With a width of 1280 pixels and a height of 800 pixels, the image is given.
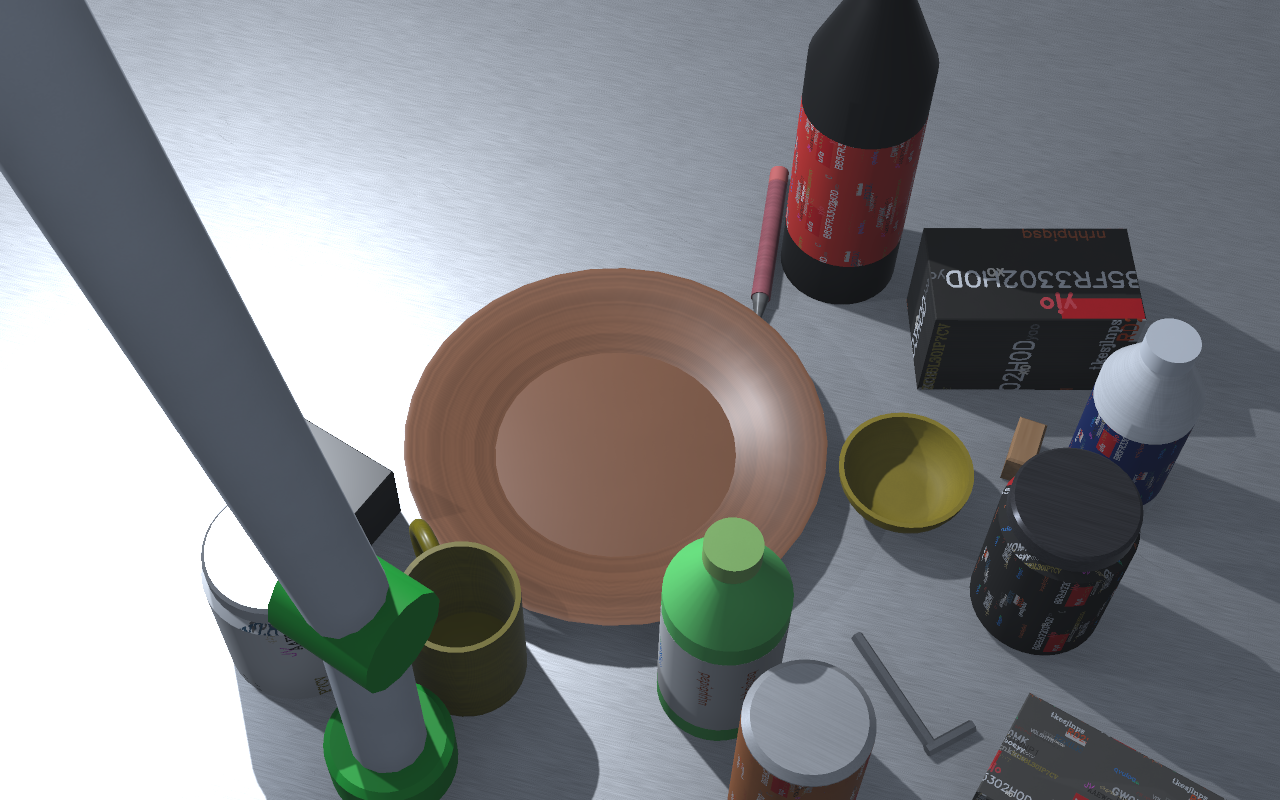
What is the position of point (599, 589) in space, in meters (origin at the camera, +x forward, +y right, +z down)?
(0.991, -0.023, 0.109)

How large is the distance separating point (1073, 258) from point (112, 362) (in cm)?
60.5

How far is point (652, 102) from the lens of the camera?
1223 mm

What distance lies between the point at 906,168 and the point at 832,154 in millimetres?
49

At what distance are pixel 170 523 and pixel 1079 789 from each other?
1.775 feet

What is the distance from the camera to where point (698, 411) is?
42.20 inches

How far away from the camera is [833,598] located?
1.005 meters

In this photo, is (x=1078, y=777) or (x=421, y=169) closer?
(x=1078, y=777)

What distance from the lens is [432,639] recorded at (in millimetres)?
982

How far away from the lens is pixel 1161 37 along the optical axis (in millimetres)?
1267

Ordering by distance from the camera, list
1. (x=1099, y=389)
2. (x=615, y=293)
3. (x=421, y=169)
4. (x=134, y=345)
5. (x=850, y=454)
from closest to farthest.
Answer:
(x=134, y=345)
(x=1099, y=389)
(x=850, y=454)
(x=615, y=293)
(x=421, y=169)

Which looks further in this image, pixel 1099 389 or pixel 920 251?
pixel 920 251

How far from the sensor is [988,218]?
116.8 cm

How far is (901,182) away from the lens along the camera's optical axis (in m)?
1.038

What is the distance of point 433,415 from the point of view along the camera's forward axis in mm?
1050

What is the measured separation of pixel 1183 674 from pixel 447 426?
1.496ft

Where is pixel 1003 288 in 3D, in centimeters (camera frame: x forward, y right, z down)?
(103.9, 22.0, -6.7)
